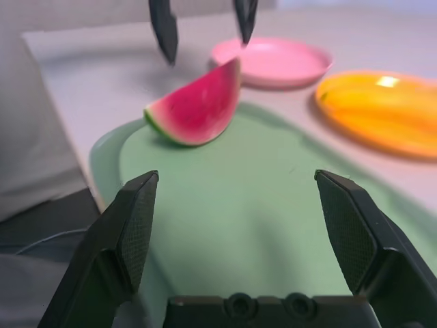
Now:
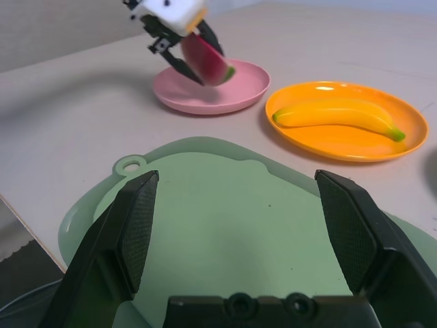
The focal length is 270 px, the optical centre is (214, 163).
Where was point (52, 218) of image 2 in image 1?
[88, 140]
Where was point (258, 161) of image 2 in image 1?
[293, 135]
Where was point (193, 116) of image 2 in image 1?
[242, 86]
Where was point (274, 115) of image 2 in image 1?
[323, 96]
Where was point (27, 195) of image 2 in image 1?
[75, 119]
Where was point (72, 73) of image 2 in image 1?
[144, 36]
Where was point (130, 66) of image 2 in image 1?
[197, 38]
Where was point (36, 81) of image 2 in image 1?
[113, 38]
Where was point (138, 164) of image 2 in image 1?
hidden
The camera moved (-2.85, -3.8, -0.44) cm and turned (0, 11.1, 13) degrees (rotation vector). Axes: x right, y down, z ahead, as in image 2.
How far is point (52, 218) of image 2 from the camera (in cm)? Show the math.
In image 1: (88, 140)
Lens distortion: small
Without the rotation = (88, 140) rotated by (0, -11.1, -13) degrees = (15, 176)
Disparity in y = 176 - 218 = -42 px
Pixels from centre = 176 - 163 = 13 px
Depth = (focal length · move down - pixels from centre · move ahead) / disparity = (270 · (-3.8) - 13 · (-0.44)) / (-42) = (-1026 - (-5.72)) / (-42) = -1020.28 / (-42) = 24.3 cm
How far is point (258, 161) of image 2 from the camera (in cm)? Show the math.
In image 1: (293, 135)
Lens distortion: small
Without the rotation = (293, 135) rotated by (0, -11.1, -13) degrees = (231, 125)
Disparity in y = 125 - 161 = -36 px
Pixels from centre = 125 - 163 = -38 px
Depth = (focal length · move down - pixels from centre · move ahead) / disparity = (270 · (-3.8) - (-38) · (-0.44)) / (-36) = (-1026 - 16.72) / (-36) = -1042.72 / (-36) = 29.0 cm
